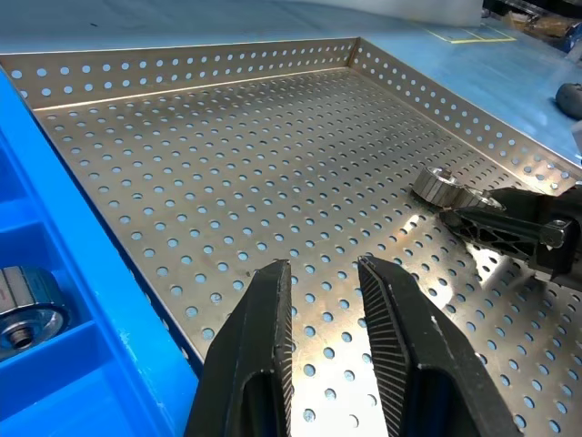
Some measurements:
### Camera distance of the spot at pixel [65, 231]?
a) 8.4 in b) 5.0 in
b

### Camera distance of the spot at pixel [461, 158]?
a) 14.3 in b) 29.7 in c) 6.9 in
a

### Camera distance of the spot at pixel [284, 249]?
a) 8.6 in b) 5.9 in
a

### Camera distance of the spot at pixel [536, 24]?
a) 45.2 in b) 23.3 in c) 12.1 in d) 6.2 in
a

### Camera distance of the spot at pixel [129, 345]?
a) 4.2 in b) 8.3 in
a

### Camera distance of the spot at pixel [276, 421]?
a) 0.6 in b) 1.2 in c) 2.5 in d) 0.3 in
c

